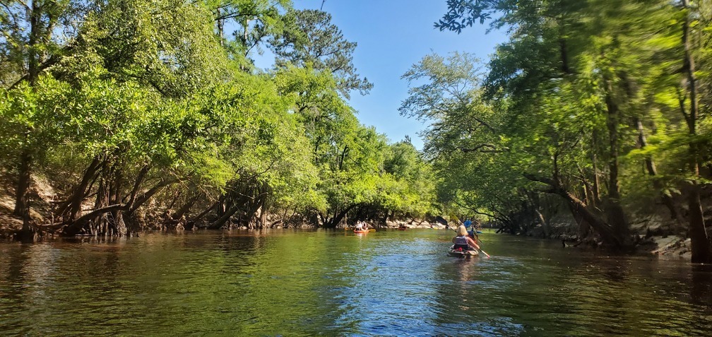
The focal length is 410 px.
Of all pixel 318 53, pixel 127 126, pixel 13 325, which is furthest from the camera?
pixel 318 53

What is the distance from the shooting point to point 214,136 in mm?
19125

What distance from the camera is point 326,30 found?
178ft

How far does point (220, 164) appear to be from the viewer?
957 inches

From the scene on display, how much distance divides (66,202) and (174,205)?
19.4 m

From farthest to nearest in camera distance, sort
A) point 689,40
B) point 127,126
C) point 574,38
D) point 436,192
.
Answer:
point 436,192 → point 127,126 → point 689,40 → point 574,38

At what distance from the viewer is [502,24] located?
5211mm

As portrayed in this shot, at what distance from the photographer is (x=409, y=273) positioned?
13727 millimetres

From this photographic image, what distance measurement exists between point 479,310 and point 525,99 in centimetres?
457

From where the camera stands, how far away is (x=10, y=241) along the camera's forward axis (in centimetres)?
1903

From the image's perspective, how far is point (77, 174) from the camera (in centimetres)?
2698

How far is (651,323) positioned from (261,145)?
26214 mm

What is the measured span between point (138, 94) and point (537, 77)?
15.4 m

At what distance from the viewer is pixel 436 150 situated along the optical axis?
105 feet

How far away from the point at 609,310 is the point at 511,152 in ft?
49.8

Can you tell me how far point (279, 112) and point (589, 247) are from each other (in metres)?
26.2

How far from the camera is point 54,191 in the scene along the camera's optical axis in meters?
26.4

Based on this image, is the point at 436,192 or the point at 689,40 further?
the point at 436,192

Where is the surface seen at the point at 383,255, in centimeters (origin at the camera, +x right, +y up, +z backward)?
(128, -409, -1945)

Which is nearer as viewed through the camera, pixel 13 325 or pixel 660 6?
pixel 660 6

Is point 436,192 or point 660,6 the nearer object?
point 660,6

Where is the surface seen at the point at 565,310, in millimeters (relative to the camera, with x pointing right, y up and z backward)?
(4293, -2910, -8477)

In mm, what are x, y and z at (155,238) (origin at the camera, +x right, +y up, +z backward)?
(-12726, -4444, -26281)
